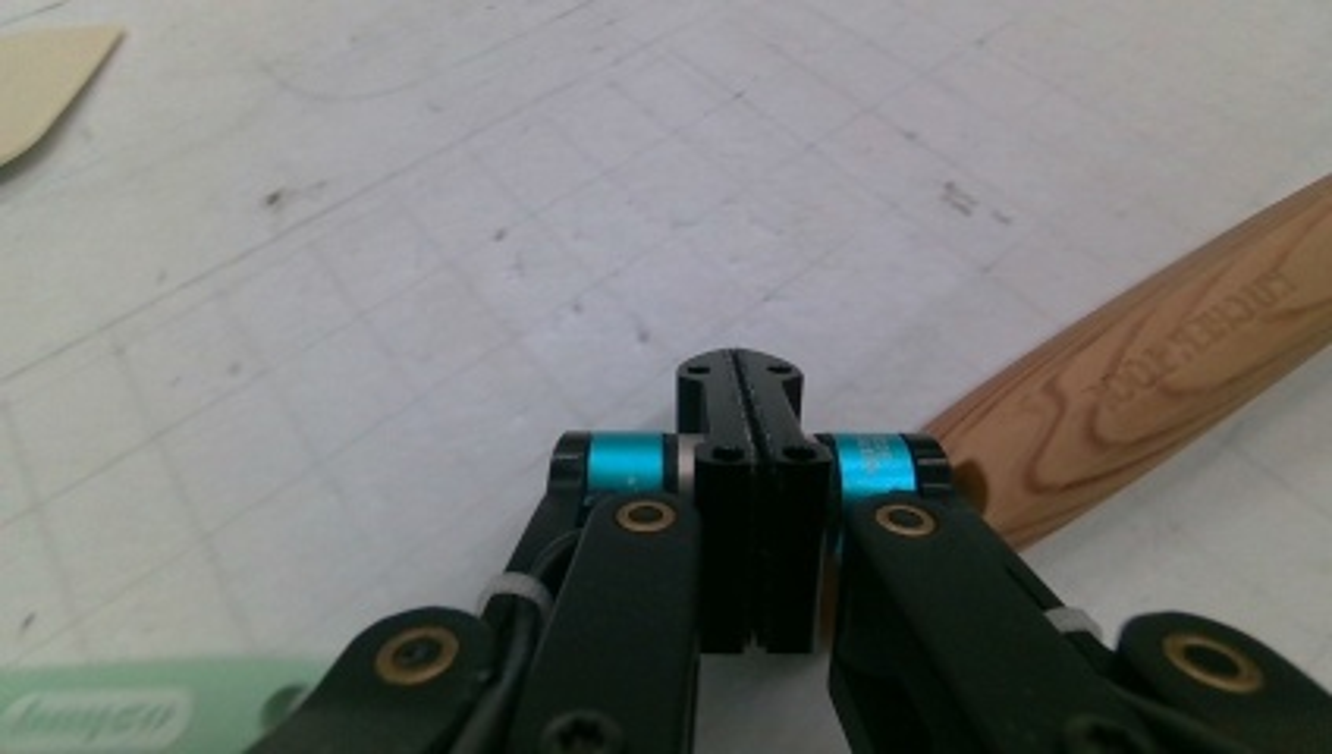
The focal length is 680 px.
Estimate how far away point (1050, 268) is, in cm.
13.1
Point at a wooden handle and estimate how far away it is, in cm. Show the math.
Location: (1104, 400)
Opposite edges: (1121, 294), (1205, 426)
Size in the image = √((1205 − 1121)² + (426 − 294)²) = 156 px
Actual size ≈ 2.3 cm
Depth = focal length × actual size ÷ size in the image = 680 × 2.3 ÷ 156 = 10.0 cm
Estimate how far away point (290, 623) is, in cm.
10.1
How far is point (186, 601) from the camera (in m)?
0.103
